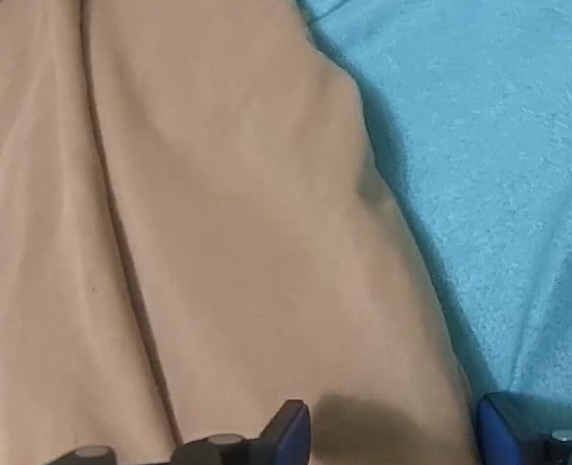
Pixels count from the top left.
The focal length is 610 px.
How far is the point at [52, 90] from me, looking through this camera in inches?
12.0
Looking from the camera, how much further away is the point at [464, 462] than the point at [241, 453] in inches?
1.0
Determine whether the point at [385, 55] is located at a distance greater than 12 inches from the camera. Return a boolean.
false
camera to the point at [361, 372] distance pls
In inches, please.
5.9
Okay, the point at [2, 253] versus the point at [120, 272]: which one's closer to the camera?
point at [120, 272]
